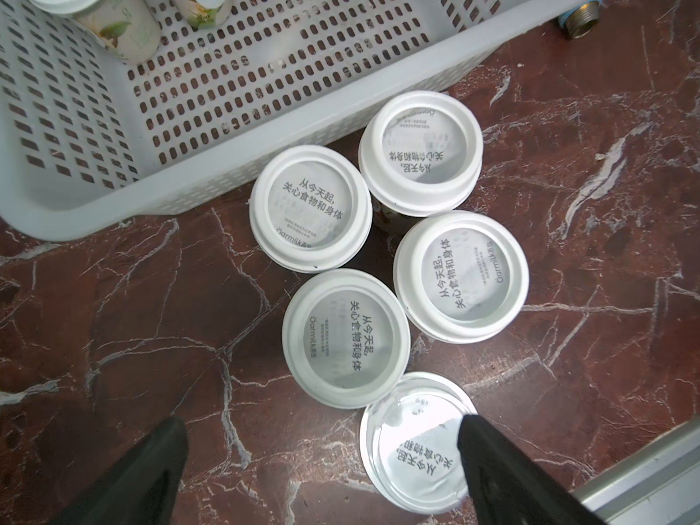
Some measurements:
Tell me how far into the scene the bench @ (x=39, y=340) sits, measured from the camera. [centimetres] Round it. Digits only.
21
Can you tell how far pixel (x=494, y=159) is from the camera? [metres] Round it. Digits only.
0.27
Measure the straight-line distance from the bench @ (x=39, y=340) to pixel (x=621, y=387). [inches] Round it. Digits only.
18
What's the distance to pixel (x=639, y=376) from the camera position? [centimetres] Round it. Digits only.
25
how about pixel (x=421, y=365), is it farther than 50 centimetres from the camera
No.
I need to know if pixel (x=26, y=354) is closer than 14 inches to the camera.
Yes.
